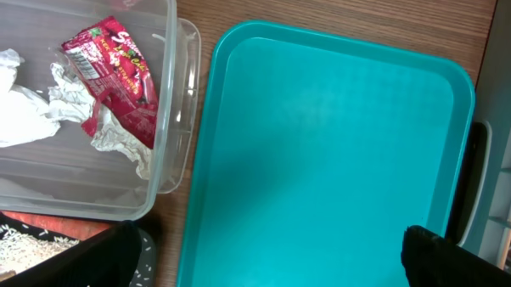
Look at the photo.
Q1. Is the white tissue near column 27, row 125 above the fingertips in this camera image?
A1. Yes.

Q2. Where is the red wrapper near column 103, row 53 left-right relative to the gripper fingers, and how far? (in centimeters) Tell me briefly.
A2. About 16.7cm left, I think.

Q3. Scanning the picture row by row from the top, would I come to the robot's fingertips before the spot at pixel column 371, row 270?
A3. Yes.

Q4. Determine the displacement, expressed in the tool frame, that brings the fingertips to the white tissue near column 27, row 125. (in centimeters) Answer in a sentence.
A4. Go 24.9cm left, 3.8cm down and 18.4cm forward.

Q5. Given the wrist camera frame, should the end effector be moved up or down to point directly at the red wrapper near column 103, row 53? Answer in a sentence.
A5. Shift up.

